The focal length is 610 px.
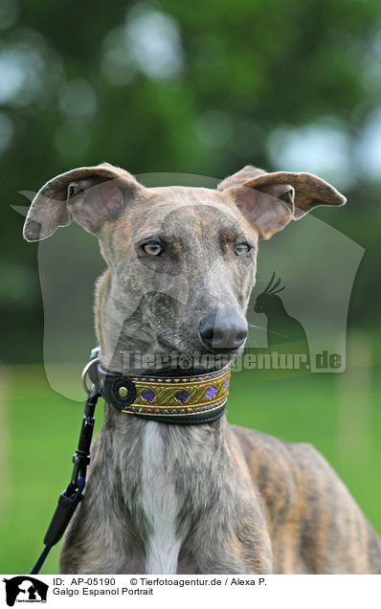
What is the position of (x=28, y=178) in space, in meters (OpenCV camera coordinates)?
(-2.31, -1.79, 8.63)

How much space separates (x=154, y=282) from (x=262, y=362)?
0.80 m

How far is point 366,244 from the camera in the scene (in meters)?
6.50

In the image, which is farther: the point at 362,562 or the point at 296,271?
the point at 296,271

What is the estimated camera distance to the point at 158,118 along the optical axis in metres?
9.03

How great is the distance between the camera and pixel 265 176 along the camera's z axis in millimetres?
2426

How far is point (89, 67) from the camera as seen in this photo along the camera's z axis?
10.4 m

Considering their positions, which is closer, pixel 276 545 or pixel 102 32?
pixel 276 545

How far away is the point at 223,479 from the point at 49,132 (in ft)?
26.6

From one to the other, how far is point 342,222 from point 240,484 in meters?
5.87

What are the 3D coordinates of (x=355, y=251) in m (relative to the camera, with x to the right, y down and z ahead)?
(0.87, -0.28, 3.21)

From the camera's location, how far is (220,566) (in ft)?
7.44

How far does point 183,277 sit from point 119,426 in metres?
0.64

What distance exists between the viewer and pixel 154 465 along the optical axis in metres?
2.28

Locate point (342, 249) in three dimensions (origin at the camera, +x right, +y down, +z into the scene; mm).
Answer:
(824, -299, 3295)

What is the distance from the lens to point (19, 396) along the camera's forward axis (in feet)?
24.9

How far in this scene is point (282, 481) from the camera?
2.91m

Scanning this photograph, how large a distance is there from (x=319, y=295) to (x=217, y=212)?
1.23m

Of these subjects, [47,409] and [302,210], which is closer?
[302,210]

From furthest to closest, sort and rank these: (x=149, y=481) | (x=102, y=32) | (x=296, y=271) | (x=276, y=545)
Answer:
(x=102, y=32)
(x=296, y=271)
(x=276, y=545)
(x=149, y=481)

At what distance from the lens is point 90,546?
7.50 ft

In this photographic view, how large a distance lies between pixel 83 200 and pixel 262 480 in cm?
151

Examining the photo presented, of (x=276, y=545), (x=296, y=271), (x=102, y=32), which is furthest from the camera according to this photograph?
(x=102, y=32)
